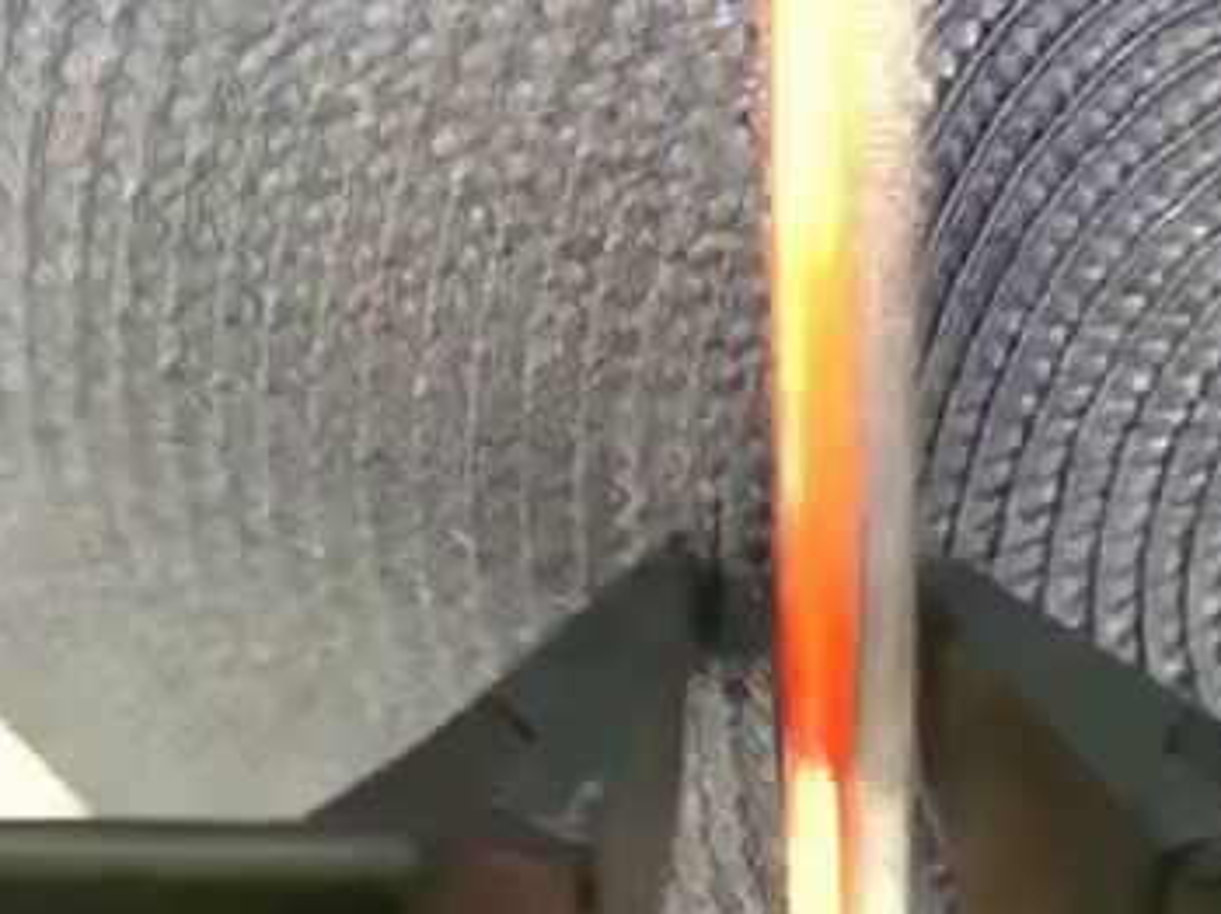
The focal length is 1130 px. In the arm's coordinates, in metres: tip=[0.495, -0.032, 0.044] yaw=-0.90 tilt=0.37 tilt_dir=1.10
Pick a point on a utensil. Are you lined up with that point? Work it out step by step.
Utensil: pixel (818, 406)
Spot straight below the gripper: (774, 612)
Offset right in the image ~ 0.004 m
Offset up in the image ~ 0.020 m
Image right, in the arm's axes = (cos(yaw), sin(yaw)) = (cos(-0.90), sin(-0.90)) = (0.622, -0.783)
Image up, in the arm's axes = (-sin(yaw), cos(yaw)) = (0.783, 0.622)
Move = offset right * image right + offset up * image up = 0.004 * (0.622, -0.783) + 0.020 * (0.783, 0.622) = (0.018, 0.009) m
Target = tip + move = (0.495, -0.032) + (0.018, 0.009) = (0.513, -0.023) m
Length of the move = sqrt(0.018**2 + 0.009**2) = 0.02012 m
Lined up (within 0.02 m)? 0.02012 >= 0.02, so no
